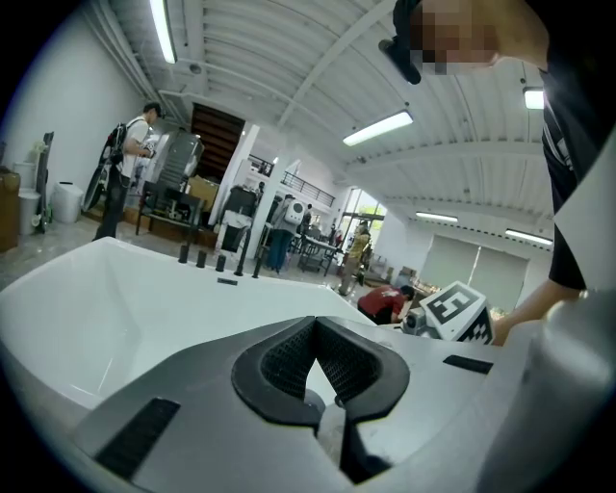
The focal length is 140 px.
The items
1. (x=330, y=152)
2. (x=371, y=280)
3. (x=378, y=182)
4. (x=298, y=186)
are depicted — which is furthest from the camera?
(x=298, y=186)

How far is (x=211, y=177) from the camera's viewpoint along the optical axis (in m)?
2.873

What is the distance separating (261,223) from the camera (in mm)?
2819

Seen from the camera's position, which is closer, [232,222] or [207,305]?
[207,305]

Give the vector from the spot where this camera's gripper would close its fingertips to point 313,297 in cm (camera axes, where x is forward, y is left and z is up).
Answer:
(81.2, 0.4, -29.3)

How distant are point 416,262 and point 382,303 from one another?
4.564 m

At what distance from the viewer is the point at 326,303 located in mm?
912

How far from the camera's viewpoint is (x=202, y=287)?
62.6 centimetres

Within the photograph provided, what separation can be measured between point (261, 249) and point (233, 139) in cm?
278.5

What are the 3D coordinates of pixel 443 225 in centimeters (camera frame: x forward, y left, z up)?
(426.8, -478.1, 67.8)

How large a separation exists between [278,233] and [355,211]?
4.097 m

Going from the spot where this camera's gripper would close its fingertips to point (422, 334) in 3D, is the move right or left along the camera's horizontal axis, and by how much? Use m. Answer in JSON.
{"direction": "right", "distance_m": 0.130}

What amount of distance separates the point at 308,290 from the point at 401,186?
3.836 meters

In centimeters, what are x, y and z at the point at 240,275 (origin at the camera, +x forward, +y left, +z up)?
(74.8, 40.2, -17.5)

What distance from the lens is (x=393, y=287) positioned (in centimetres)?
175.2

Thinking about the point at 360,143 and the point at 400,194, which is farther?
the point at 400,194

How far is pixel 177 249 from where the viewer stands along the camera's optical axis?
1771 mm

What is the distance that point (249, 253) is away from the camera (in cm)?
281.1

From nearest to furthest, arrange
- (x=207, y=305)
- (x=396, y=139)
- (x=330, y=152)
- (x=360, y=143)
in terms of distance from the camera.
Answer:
1. (x=207, y=305)
2. (x=396, y=139)
3. (x=360, y=143)
4. (x=330, y=152)

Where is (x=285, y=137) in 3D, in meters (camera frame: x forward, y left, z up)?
(2.600, 0.568, 2.226)

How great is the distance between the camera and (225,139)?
9.276 ft

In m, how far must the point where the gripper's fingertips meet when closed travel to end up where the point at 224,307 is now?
0.804

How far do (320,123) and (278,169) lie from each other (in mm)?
1207

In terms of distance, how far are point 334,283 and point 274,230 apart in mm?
1819

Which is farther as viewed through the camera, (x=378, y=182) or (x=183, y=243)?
(x=378, y=182)

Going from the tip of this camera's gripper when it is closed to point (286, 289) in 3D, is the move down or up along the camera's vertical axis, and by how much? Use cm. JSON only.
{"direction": "down", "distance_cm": 22.3}

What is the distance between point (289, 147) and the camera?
2.692 m
